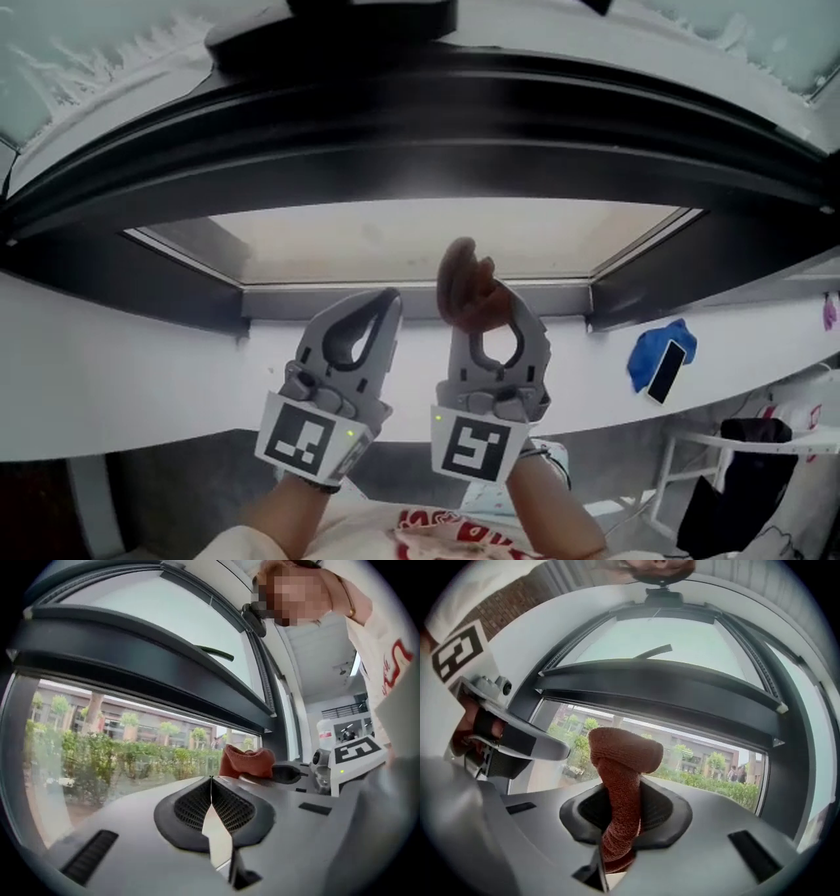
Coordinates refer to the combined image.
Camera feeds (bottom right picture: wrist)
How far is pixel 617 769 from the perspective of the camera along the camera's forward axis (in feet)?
0.255

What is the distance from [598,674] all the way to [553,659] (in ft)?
1.132

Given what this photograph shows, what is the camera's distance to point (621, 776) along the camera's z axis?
76 mm

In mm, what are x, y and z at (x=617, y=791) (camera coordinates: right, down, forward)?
(-8, 54, 74)

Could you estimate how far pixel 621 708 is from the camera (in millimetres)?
261

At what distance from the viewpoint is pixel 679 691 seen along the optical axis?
154mm

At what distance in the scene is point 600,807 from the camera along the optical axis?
0.067 metres

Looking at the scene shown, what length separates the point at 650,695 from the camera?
16.8cm

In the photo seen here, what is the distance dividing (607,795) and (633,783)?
25mm

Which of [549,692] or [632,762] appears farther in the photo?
[549,692]

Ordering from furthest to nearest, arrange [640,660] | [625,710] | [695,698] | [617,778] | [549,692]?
1. [549,692]
2. [625,710]
3. [640,660]
4. [695,698]
5. [617,778]

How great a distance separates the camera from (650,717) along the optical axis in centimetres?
23.9

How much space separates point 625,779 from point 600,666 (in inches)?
9.85

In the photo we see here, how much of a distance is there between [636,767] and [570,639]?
24.51 inches

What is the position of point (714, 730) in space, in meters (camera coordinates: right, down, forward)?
(0.175, 0.009, 0.163)

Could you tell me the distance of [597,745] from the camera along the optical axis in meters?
0.085

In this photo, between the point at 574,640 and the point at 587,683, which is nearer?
the point at 587,683
